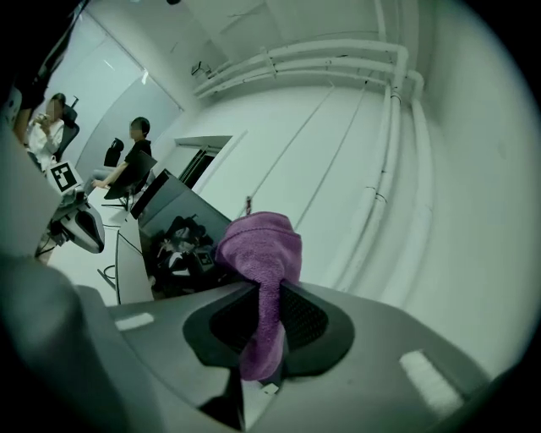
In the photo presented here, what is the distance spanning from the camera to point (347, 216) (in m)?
0.485

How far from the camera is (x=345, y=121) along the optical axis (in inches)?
26.67

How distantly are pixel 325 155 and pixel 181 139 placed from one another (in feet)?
8.735

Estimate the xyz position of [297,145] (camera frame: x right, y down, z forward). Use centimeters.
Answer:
(17.8, -44.9, 73.5)

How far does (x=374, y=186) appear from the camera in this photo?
0.400m

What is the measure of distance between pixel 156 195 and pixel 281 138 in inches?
32.05

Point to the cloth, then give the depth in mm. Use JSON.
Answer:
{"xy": [262, 246], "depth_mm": 107}

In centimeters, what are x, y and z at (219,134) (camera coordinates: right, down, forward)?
(-55.4, -91.1, 122.1)

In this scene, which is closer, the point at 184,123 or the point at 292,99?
the point at 292,99

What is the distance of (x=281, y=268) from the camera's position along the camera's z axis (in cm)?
9.9

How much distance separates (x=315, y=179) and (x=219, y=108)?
7.726 ft

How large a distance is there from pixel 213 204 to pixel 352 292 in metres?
0.867

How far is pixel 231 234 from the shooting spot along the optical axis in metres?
0.118

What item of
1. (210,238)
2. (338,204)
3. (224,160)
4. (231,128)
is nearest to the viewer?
(210,238)

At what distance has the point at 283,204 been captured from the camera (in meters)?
0.619

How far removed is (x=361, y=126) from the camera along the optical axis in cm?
61.8

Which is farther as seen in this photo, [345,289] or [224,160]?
[224,160]

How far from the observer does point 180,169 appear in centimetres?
162.7

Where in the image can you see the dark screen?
(177,211)
